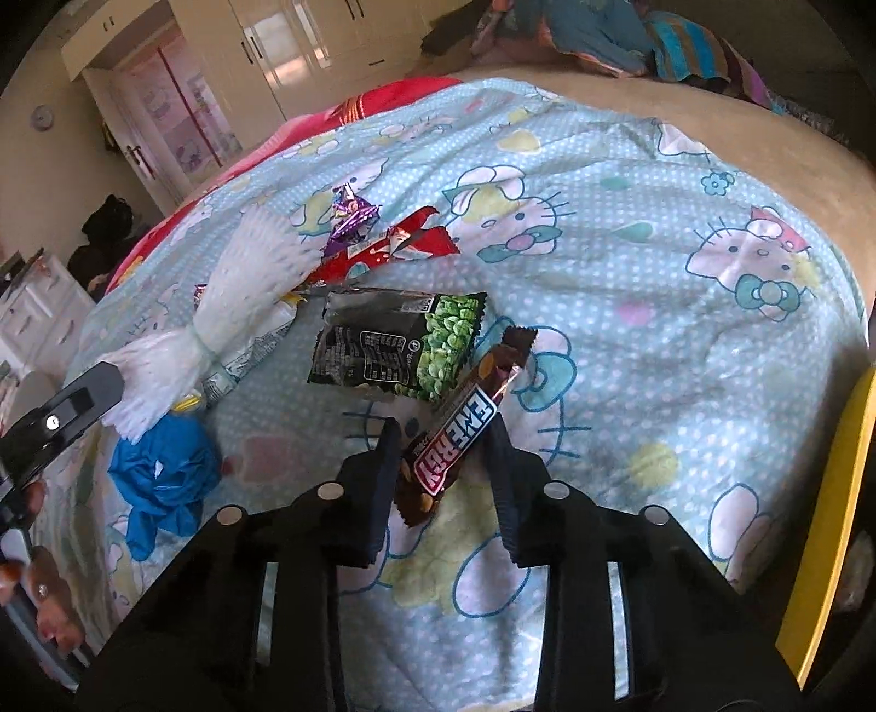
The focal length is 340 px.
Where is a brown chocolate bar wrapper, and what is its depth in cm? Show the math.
Pixel: (433, 455)
Endpoints: (440, 408), (480, 433)
Apparent size = sqrt((480 - 440)**2 + (433 - 408)**2) = 47 px
True size ~ 1.6 cm
Distance = focal length * true size / apparent size = 340 * 1.6 / 47 = 11.6 cm
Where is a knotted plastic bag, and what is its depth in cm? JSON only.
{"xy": [266, 260], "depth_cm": 13.6}
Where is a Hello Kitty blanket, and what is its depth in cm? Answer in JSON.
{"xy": [698, 359], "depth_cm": 10.3}
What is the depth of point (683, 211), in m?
0.152
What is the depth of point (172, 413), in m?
0.131
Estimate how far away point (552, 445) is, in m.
0.107
